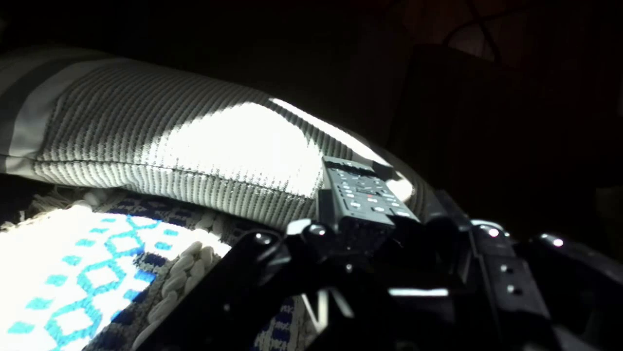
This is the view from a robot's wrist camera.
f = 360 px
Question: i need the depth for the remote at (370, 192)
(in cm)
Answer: The remote at (370, 192) appears at a camera distance of 19.9 cm.

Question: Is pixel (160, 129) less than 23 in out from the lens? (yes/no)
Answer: yes

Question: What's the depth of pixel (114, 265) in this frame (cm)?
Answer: The z-distance from the camera to pixel (114, 265) is 34.3 cm.

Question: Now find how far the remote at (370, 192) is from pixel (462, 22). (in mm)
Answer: The direct distance between pixel (462, 22) and the remote at (370, 192) works out to 1383 mm.

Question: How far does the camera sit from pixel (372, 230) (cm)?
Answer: From the lens, pixel (372, 230) is about 16.0 cm away.

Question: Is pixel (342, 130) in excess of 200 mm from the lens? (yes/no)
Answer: yes

